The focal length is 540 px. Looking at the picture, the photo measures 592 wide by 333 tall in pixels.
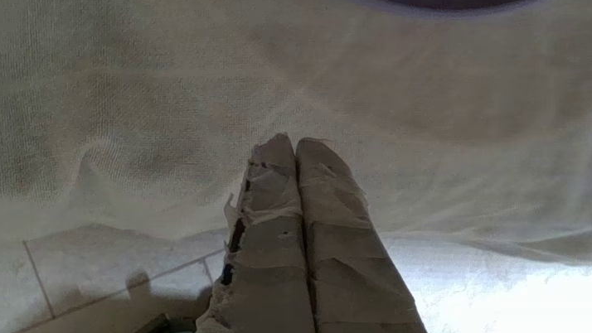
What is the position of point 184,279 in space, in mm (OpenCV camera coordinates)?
(-134, 135, 634)

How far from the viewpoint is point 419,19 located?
19.1cm

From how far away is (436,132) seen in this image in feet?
0.637

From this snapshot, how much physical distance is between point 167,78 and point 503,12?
114 mm

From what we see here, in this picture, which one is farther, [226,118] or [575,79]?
[575,79]

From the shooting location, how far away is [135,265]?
618 mm

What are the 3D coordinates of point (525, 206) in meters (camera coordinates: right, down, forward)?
(0.100, 0.018, 0.247)

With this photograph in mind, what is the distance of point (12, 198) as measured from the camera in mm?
171

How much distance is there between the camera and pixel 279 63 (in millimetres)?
173

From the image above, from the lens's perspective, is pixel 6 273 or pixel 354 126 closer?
pixel 354 126

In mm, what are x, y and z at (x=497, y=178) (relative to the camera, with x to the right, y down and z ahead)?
(79, 5, 221)

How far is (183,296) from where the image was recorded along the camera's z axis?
0.634 metres

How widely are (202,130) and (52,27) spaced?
0.181ft

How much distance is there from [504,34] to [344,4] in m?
0.062

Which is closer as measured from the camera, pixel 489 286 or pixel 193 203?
pixel 193 203

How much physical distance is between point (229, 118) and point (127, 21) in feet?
0.143

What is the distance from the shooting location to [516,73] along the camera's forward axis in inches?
8.01

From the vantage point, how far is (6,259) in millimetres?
575

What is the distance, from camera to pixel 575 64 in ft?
0.691

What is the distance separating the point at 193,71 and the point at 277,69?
2.6cm

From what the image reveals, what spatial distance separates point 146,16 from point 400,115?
0.294 feet

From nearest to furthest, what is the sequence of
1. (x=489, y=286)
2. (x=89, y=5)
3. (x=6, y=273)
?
(x=89, y=5) < (x=6, y=273) < (x=489, y=286)

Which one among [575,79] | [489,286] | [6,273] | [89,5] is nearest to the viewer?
[89,5]
